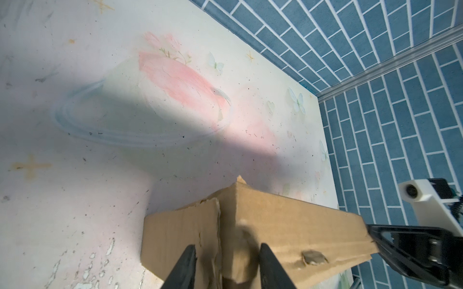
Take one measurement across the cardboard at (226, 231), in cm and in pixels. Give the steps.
Actual size ≈ 30.6 cm
Endpoints: (143, 232), (367, 231)
Size in pixels = √((367 − 143)² + (232 − 231)²) = 224 px
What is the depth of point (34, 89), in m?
0.170
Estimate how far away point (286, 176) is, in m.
0.446
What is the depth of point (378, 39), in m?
0.515
